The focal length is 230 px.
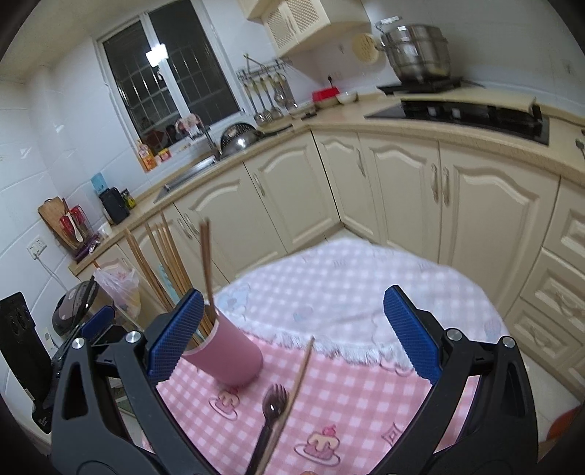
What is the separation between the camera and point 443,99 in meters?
0.541

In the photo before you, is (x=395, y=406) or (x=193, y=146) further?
(x=193, y=146)

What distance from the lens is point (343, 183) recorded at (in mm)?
1260

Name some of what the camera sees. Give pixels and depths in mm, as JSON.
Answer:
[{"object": "dark fork", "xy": [272, 409], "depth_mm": 209}]

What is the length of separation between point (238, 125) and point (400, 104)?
1008 millimetres

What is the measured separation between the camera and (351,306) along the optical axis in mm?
304

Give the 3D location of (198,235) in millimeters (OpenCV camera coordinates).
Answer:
(-534, 56, 1176)

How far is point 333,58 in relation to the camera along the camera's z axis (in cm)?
137.3

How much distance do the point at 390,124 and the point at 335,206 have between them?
2.800 ft

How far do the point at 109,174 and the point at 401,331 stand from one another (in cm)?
187.1

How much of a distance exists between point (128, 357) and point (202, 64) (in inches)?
76.42

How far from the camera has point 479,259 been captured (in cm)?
59.0

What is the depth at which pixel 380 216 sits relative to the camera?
1.085m

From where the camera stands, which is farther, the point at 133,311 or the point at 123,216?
the point at 123,216

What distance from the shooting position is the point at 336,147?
109.5 centimetres

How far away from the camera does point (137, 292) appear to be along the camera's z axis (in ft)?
3.389

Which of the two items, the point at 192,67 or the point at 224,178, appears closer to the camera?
the point at 224,178

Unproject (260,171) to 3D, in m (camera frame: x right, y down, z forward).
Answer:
(-0.184, -0.292, 1.201)
